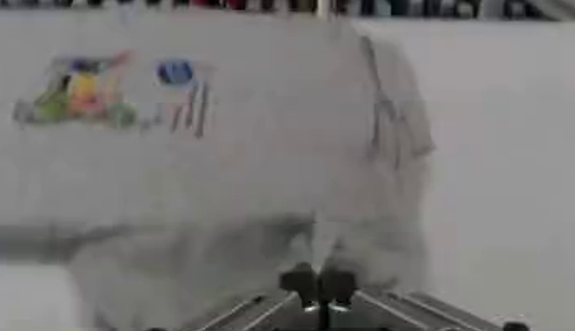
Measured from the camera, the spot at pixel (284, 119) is 43.8cm away.
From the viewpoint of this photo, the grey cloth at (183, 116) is 43.7cm away.
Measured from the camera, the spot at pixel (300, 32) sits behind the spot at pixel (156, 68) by 8.6cm.
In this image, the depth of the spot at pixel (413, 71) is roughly 52.8cm.
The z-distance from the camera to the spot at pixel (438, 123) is 44.3cm.
